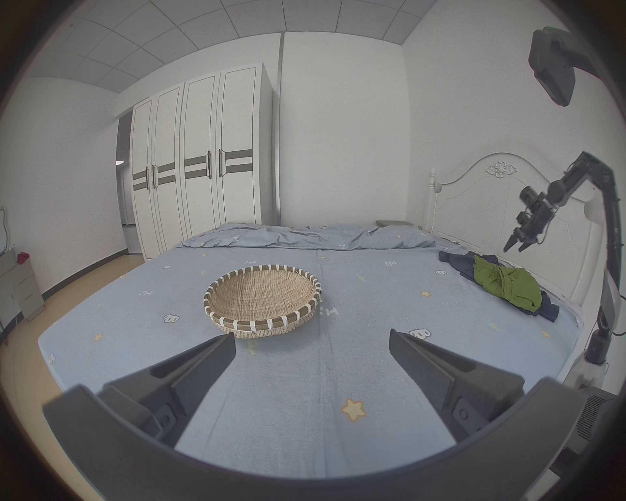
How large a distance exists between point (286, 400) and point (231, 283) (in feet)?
1.112

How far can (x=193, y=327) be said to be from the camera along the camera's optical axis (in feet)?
1.095

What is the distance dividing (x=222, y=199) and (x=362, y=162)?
4.967 ft

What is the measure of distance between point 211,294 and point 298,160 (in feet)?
5.797

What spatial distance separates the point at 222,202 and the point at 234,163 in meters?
0.349

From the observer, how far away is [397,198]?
6.181 feet

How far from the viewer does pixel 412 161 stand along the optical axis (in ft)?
5.426

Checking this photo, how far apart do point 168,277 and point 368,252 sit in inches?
36.78

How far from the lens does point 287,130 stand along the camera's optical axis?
161.7 centimetres

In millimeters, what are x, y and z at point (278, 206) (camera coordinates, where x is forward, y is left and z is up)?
(1861, 389, 501)

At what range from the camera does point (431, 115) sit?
114.1cm

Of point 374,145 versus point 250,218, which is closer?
point 250,218

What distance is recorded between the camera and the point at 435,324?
34.5cm

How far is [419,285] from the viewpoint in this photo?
52.8 centimetres

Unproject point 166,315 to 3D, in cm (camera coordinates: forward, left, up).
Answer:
(35.7, 40.1, -17.7)

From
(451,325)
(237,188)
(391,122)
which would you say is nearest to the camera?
(451,325)

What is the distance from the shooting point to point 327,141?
5.494 feet

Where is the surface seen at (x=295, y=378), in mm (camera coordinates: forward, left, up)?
(243, 28, -216)

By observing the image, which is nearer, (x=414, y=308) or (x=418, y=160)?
(x=414, y=308)

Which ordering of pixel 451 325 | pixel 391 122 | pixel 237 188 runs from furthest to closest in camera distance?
pixel 391 122, pixel 237 188, pixel 451 325

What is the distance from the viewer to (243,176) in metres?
1.287

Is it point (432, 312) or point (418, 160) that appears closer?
point (432, 312)

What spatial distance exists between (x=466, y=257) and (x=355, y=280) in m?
0.675
